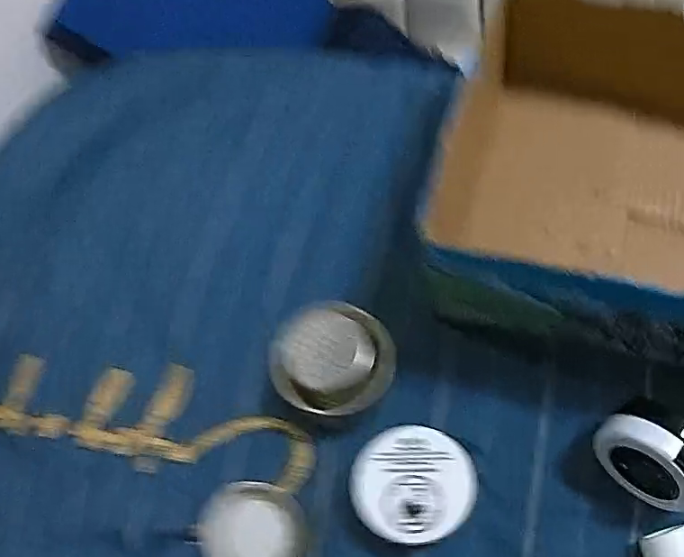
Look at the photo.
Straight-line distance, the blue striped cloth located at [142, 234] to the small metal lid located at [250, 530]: 24.8cm.
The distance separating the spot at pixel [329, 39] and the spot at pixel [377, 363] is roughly 71.7cm.
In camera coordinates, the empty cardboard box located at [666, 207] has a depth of 36.6cm.
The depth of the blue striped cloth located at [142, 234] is 43.2cm.
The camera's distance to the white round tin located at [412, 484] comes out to 28.3cm.
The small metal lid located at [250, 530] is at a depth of 30.7cm.
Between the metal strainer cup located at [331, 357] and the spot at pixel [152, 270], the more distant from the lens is the spot at pixel [152, 270].
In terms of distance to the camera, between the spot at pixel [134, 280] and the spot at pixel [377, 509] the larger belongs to the spot at pixel [134, 280].
